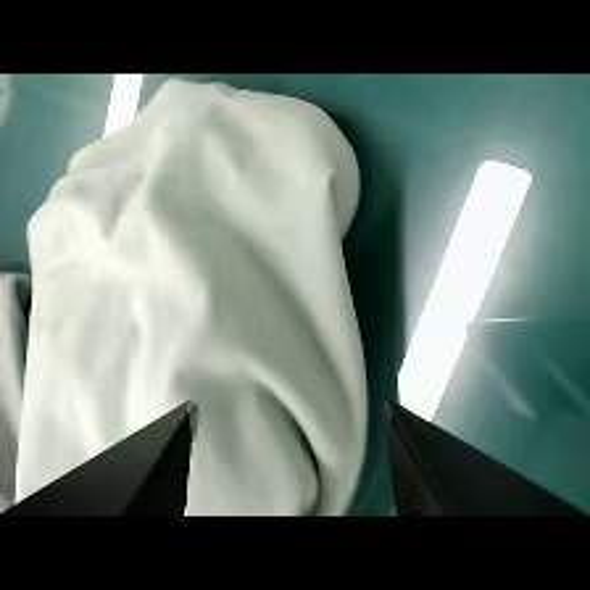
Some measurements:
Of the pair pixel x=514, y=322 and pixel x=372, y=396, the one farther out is pixel x=372, y=396.
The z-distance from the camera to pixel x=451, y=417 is 207 millimeters.
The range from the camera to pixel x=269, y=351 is 204 millimeters.
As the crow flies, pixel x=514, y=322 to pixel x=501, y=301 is 8 millimeters.
